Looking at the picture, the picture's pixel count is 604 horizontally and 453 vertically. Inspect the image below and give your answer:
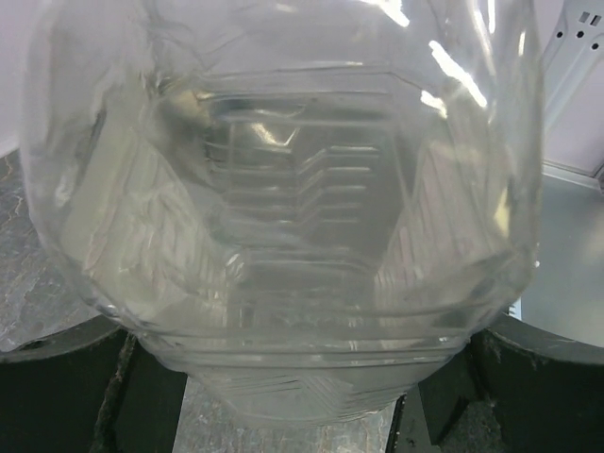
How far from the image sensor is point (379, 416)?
386mm

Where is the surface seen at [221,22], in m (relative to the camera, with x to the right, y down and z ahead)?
(-0.043, -0.102, 0.182)

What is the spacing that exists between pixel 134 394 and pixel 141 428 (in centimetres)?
1.1

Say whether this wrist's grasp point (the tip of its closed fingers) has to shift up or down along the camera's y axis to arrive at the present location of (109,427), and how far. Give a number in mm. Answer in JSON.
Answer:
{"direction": "down", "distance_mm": 23}

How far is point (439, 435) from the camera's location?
108mm

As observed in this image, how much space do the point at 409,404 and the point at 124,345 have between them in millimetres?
385

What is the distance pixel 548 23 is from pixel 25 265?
80.4 centimetres

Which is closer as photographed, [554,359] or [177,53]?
[554,359]

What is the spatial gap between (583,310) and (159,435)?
0.589 metres

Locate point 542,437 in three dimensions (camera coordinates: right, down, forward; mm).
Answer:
(42, 37, 65)

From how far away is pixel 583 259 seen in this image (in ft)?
1.887

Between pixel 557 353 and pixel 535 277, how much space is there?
1.822 feet

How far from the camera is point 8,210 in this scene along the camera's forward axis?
20.84 inches

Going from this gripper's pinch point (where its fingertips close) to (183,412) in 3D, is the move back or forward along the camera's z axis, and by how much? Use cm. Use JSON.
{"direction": "forward", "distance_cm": 22.0}

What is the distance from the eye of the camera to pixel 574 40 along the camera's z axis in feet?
1.199

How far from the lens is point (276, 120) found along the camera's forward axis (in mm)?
171

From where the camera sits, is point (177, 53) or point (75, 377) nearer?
point (75, 377)

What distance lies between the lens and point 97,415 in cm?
7.3

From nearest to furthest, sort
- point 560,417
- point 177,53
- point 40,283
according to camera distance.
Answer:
point 560,417 → point 177,53 → point 40,283

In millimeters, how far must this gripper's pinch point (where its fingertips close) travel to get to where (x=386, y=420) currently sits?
310

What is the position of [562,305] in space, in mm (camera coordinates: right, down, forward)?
(355, 108, 508)

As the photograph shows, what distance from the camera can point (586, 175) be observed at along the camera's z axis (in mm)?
729

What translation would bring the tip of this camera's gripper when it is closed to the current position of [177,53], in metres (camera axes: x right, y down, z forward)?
(-0.062, -0.104, 0.031)

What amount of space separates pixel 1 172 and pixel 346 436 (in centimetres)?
64.2

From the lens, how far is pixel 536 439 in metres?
0.066

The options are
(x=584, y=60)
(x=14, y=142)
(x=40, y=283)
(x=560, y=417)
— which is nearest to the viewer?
(x=560, y=417)

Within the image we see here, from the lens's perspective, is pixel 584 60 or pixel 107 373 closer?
pixel 107 373
